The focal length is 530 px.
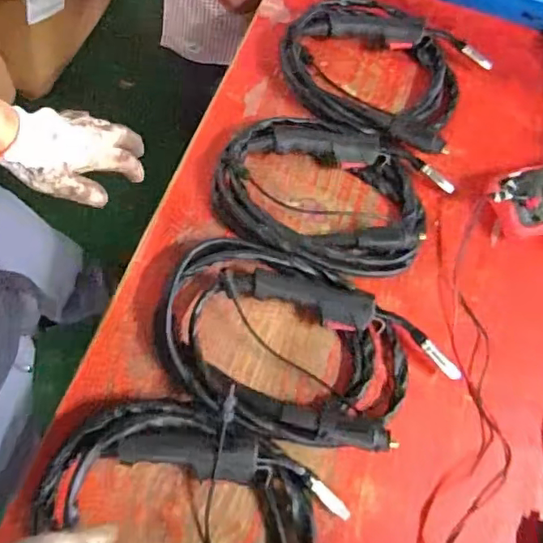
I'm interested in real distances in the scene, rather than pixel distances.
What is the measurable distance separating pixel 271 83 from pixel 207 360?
1.428 ft

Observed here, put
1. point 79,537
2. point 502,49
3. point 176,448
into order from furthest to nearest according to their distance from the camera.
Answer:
point 502,49
point 176,448
point 79,537

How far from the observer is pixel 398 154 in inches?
30.95

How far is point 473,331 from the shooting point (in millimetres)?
767

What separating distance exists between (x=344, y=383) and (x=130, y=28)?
52.89 inches

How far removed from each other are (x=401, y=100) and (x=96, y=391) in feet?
2.028

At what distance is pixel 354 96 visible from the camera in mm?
826

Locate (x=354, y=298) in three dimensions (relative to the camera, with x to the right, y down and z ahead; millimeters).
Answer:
(101, 28, 706)

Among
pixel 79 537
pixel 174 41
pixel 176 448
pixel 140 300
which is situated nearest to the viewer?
pixel 79 537

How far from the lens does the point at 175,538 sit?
2.105ft

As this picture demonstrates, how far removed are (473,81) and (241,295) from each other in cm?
53.3

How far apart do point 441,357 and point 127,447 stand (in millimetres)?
392

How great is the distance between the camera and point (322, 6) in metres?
0.832

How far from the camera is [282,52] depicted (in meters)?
0.826

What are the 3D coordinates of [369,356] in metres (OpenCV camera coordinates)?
(0.119, 0.100, 0.721)

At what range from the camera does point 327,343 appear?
719 millimetres

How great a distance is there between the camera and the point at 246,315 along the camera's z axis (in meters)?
0.698

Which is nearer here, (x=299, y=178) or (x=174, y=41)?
(x=299, y=178)

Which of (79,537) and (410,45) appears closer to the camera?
(79,537)

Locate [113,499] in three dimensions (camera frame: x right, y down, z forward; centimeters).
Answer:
(-18.2, 25.2, 64.0)

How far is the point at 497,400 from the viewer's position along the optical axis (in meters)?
0.745

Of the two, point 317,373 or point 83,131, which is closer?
point 83,131

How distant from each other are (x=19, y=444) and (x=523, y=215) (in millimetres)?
730
